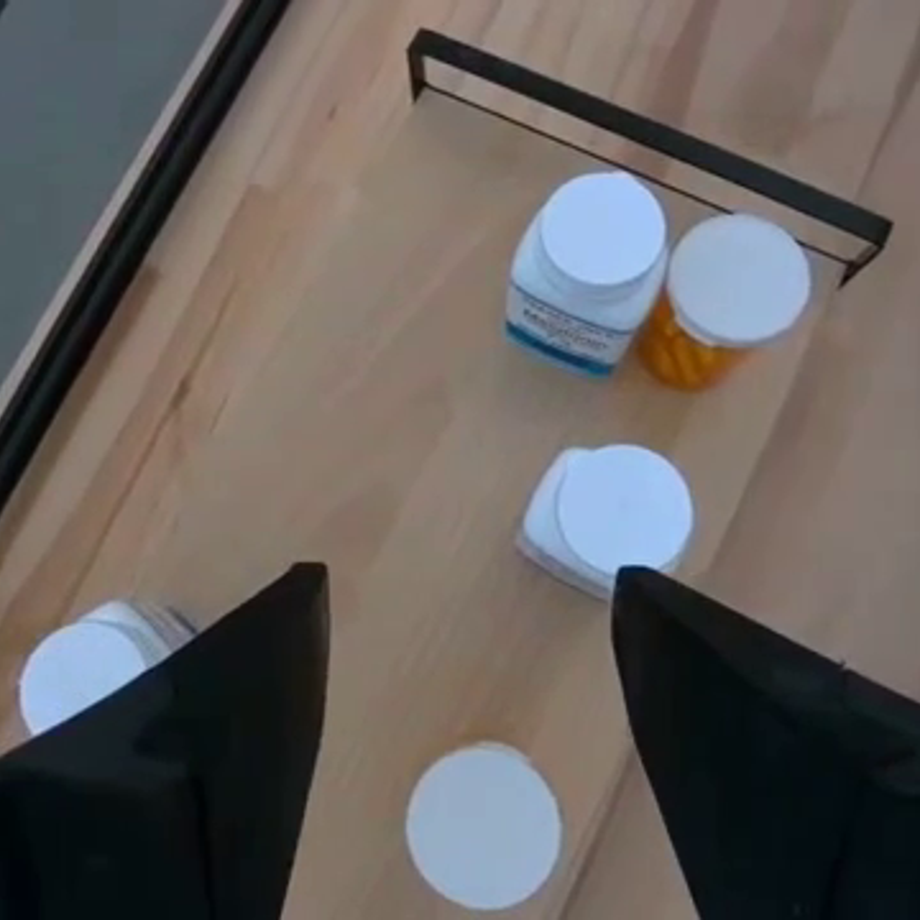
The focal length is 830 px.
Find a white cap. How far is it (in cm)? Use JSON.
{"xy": [742, 272], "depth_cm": 26.9}
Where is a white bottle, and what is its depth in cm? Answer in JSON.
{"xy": [589, 264], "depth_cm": 25.5}
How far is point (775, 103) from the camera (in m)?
0.515
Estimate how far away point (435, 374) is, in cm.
33.9
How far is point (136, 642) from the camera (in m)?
0.247
